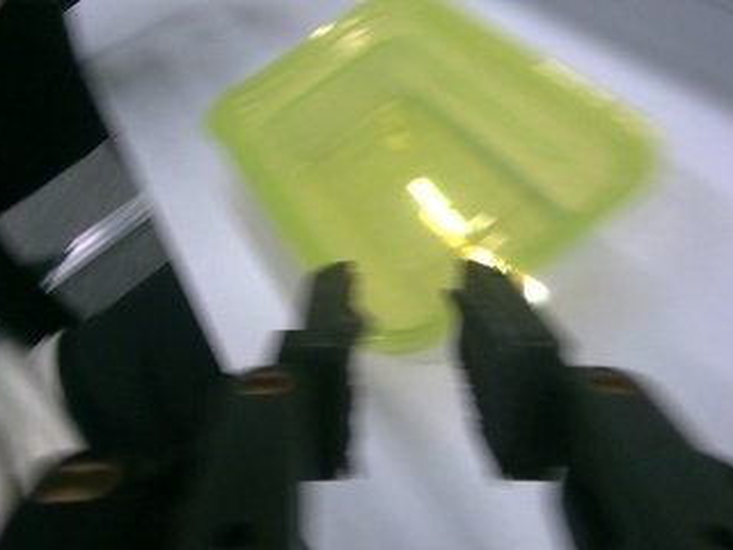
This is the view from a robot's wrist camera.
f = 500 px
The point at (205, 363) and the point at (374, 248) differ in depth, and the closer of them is the point at (374, 248).
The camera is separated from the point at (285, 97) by 24.0 cm.
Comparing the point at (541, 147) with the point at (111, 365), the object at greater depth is the point at (111, 365).
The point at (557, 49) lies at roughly 24.2 cm from the camera.
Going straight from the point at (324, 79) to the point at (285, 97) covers 2.2 cm.
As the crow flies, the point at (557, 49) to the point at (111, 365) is 34.8 cm.
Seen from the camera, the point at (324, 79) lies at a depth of 24.4 cm.
